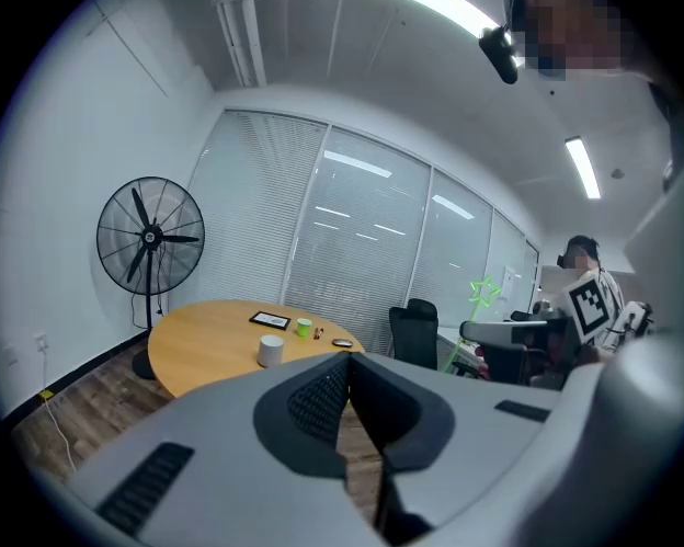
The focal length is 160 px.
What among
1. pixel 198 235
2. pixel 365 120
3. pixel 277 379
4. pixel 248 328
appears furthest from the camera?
pixel 365 120

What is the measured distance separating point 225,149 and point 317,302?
160.7cm

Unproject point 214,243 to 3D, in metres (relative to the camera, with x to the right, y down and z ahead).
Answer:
(-1.055, -0.243, 1.167)

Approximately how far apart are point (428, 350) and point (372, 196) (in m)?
1.44

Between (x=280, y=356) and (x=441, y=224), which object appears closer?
(x=280, y=356)

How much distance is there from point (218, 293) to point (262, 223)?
2.281ft

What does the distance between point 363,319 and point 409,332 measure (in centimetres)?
41.9

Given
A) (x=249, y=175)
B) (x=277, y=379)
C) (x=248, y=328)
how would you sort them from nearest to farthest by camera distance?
(x=277, y=379) → (x=248, y=328) → (x=249, y=175)

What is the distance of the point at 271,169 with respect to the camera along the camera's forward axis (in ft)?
3.93

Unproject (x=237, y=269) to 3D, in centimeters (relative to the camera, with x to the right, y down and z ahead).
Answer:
(-85.2, -3.5, 122.4)

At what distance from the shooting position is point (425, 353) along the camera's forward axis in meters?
1.25

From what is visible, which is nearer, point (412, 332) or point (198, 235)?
point (198, 235)

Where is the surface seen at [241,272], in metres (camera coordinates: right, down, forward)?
(-0.815, -0.008, 1.233)

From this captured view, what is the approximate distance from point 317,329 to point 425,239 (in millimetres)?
1305

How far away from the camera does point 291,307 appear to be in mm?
1338

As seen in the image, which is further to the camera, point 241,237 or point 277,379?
point 241,237

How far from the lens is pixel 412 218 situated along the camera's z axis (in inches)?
57.60

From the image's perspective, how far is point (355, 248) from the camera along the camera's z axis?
139.0 cm

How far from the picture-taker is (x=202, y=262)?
1157 millimetres

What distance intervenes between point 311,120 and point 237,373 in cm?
188.9

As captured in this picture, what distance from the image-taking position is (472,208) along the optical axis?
159.8 cm

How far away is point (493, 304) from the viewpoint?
180.9 centimetres

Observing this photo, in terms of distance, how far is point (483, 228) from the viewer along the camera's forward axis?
1654mm
